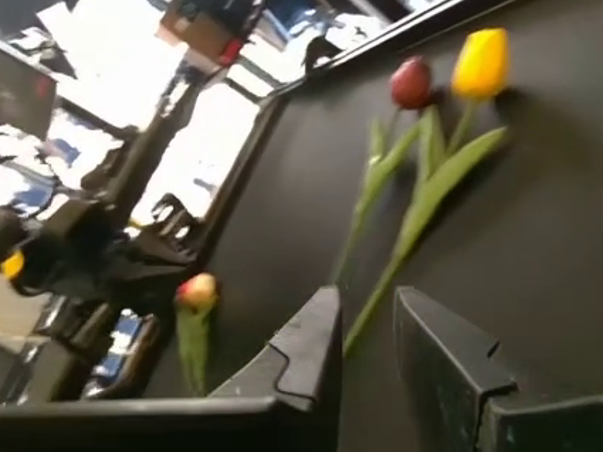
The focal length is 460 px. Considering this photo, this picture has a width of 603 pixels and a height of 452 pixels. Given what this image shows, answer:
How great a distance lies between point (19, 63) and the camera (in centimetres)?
98.7

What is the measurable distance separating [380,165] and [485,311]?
16.3cm

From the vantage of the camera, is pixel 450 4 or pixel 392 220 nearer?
pixel 392 220

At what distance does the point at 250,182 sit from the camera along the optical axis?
0.718m

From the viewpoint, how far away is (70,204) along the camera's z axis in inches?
17.57

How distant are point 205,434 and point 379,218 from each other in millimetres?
338

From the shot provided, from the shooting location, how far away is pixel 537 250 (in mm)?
229

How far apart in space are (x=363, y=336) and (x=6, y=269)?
1.123ft

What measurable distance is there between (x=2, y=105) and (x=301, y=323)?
4.554 feet

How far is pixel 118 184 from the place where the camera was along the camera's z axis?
1.047m

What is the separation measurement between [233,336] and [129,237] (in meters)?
0.148

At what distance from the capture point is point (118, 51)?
3294mm

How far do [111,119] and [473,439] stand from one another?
1.565 meters

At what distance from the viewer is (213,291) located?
59.8 centimetres

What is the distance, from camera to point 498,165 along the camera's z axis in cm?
28.1

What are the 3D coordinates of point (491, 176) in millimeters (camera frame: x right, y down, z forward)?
(120, -31, 281)

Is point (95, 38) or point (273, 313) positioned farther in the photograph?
point (95, 38)

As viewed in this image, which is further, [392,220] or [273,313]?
[273,313]

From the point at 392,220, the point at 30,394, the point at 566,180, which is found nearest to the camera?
the point at 566,180

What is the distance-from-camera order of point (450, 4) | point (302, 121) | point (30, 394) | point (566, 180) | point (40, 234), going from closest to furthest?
1. point (566, 180)
2. point (450, 4)
3. point (40, 234)
4. point (302, 121)
5. point (30, 394)

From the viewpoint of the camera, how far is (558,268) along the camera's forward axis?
0.702 ft

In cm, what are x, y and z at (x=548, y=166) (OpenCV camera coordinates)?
(13.8, -3.3, 24.7)

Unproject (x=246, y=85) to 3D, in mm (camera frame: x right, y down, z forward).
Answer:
(-328, -851, 2818)
